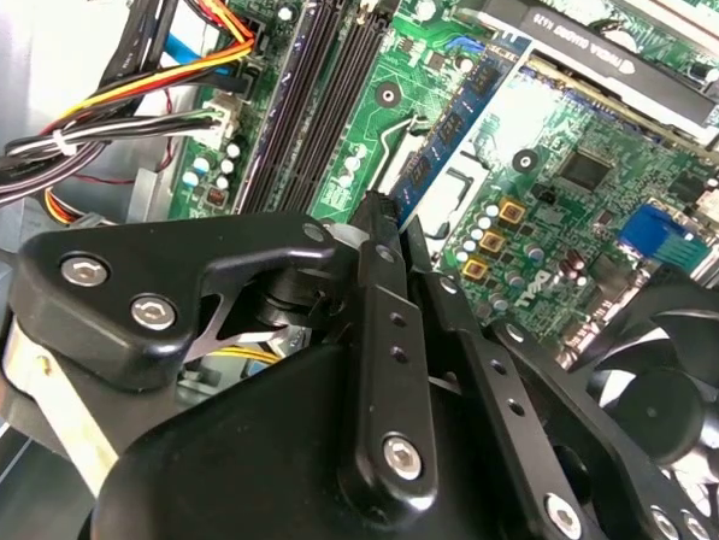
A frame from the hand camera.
Q1. How far would I have to move to get from the surface at (x=151, y=113) to the surface at (x=600, y=216) in a straight line? I need it in centimetres.
A1. roughly 23.9 cm

Q2. What's the depth of the surface at (x=612, y=400) in this frame? I need it in centimetres.
A2. roughly 22.5 cm

Q3. At what distance from the camera does the surface at (x=625, y=240) appear? I need it in centimetres.
A3. roughly 25.2 cm

Q4. Measure how far the surface at (x=47, y=411) and the surface at (x=330, y=448) are from each other. I need it in centimetres.
A4. roughly 4.5 cm

Q5. I want to know how far the surface at (x=600, y=216) is from the camera. I need it in centimetres.
A5. roughly 25.0 cm

Q6. Which lies at the greater depth: the surface at (x=330, y=448) or the surface at (x=76, y=46)?
A6. the surface at (x=76, y=46)

Q7. From where this photo was taken, how far away is the surface at (x=47, y=411)? I need it in centimetres.
A7. roughly 7.4 cm

Q8. Depth to the surface at (x=151, y=113), please. I need it in centimetres.
A8. roughly 24.0 cm

